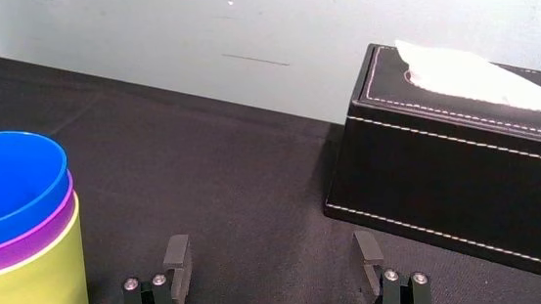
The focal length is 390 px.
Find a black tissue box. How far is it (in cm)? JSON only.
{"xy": [448, 171], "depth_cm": 23.4}
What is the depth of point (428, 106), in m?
0.233
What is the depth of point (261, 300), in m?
0.227
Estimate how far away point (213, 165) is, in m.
0.334
